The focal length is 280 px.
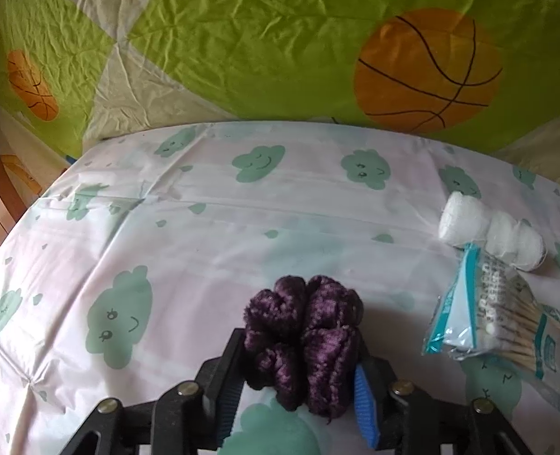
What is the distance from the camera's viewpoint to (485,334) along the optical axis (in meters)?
0.08

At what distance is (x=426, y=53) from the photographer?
7.41 inches

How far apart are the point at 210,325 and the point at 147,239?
88 millimetres

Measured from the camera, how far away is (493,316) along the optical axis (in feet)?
0.28

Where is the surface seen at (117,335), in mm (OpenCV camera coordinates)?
(-94, 58, 129)

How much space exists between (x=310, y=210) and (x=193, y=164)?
133 mm

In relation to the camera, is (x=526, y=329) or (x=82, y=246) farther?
(x=82, y=246)

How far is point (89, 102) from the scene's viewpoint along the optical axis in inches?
11.68

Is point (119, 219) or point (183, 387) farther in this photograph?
point (119, 219)

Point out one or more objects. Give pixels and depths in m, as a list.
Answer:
- purple scrunchie (303, 341): 0.098 m
- cloud-print sheet (167, 251): 0.174 m
- white gauze roll (492, 234): 0.139 m

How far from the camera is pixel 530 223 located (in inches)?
7.09

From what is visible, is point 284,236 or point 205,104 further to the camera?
point 205,104

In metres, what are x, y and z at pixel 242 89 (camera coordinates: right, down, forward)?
(-0.040, -0.147, 0.266)

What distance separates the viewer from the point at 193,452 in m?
0.05

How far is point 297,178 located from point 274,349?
15.6 centimetres

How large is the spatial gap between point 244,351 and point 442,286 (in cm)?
11.8

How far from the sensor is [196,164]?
25.8 cm

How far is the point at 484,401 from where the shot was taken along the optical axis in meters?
0.05
